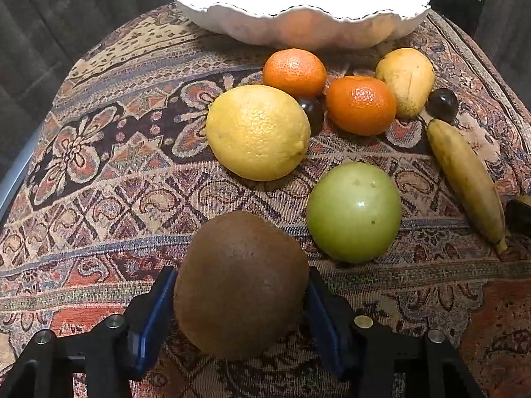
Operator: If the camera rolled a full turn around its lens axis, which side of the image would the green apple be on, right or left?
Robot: Right
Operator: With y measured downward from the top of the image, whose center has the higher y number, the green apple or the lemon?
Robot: The green apple
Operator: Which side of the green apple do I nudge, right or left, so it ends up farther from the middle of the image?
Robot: Left
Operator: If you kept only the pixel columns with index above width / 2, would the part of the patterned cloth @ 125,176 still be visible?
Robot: No
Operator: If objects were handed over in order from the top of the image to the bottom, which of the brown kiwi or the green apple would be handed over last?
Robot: The brown kiwi
